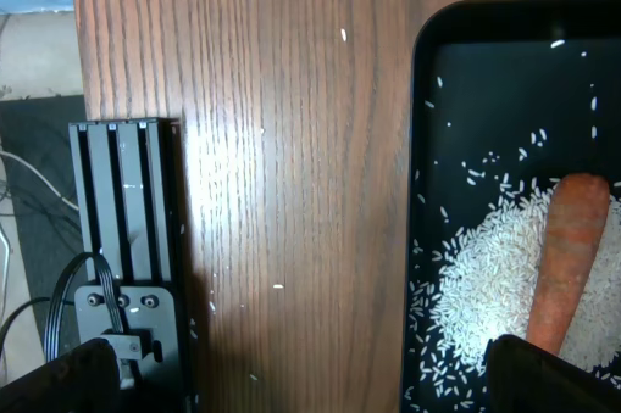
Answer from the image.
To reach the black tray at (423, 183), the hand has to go right.
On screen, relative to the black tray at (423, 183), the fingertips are lower.
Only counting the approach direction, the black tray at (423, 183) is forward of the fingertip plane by 16 centimetres.
